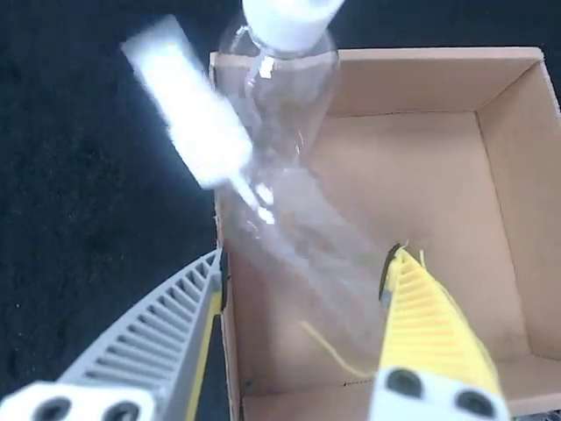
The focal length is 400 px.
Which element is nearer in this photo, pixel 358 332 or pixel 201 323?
pixel 201 323

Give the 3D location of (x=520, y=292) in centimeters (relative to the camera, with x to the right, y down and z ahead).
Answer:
(12.9, 4.5, 20.6)

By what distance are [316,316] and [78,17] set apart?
212 mm

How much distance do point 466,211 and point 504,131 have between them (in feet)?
0.15

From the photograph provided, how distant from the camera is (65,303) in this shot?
18.5 cm

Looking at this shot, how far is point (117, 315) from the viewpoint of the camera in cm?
18.7

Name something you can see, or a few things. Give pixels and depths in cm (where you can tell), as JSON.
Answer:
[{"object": "clear plastic white-topped bottle", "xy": [280, 105]}, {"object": "brown cardboard box", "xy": [413, 55], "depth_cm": 17.2}]

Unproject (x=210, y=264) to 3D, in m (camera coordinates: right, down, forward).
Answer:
(-0.018, 0.018, 0.124)

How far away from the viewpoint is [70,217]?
196 mm

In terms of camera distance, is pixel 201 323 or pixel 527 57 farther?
pixel 527 57

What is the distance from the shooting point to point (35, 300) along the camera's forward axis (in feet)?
0.60

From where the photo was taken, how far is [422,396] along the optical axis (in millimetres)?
73

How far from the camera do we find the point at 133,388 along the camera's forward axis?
77mm

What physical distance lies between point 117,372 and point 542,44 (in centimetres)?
30.0

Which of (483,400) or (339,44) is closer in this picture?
(483,400)

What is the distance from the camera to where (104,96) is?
21.5 cm

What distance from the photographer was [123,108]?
214mm

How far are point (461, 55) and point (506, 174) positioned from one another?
0.245 ft
